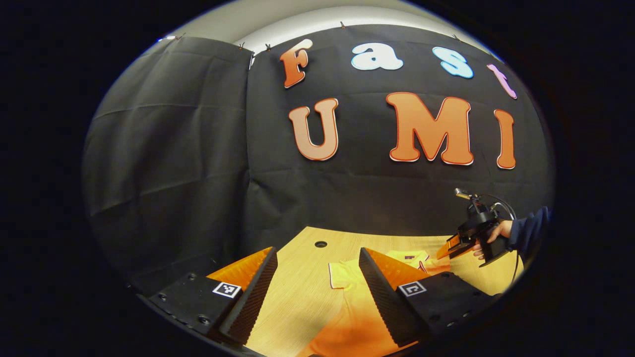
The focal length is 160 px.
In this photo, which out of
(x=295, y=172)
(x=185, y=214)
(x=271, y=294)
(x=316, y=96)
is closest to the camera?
(x=271, y=294)

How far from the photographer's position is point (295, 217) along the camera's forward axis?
905mm

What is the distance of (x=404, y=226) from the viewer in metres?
0.674

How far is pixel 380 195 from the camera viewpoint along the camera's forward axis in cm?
68.9

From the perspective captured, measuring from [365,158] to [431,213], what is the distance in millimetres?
434

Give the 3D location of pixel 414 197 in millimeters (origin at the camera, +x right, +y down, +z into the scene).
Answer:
(446, 77, 622)

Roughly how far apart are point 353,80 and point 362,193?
613mm

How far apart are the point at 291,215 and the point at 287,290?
547 mm

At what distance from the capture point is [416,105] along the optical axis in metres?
0.497

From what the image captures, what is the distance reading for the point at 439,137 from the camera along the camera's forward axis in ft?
1.593

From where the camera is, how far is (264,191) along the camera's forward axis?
91.0 cm

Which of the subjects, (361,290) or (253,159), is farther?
(253,159)

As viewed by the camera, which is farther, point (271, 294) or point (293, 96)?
point (293, 96)

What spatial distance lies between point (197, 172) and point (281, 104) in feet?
1.891

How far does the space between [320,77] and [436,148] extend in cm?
65.8

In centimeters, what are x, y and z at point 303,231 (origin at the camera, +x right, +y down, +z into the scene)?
(-7.3, 30.6, 83.0)

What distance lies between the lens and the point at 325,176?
0.770m

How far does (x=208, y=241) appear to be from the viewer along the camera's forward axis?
0.597 meters

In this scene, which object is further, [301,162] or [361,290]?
[301,162]

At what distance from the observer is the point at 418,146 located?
0.553 m

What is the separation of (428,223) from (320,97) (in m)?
0.864

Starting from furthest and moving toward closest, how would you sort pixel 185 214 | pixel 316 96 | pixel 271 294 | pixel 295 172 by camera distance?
pixel 295 172, pixel 316 96, pixel 185 214, pixel 271 294

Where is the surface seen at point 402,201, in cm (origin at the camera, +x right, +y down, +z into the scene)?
(39.5, 9.9, 65.4)
